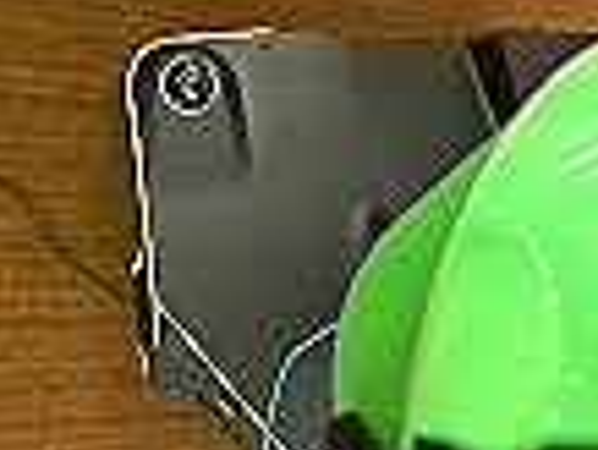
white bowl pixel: not in frame
3D dist the point at (167, 101) to the point at (178, 315): 197 mm
green bowl position in the image: (584, 266)
